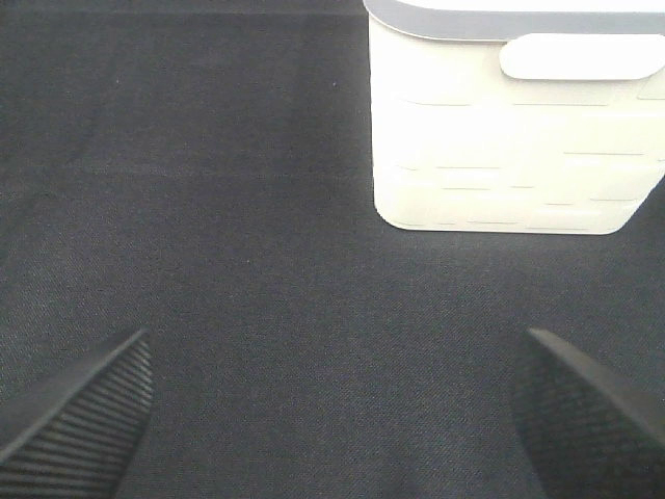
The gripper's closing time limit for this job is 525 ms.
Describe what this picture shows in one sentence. A white plastic container with a grey rim stands on a dark fabric-covered surface, with two dark ridged gripper fingers at the lower corners of the view.
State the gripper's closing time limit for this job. The closing time limit is 525 ms.
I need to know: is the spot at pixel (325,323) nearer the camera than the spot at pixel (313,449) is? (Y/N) N.
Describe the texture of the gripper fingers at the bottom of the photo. They have a ribbed texture of parallel ridges.
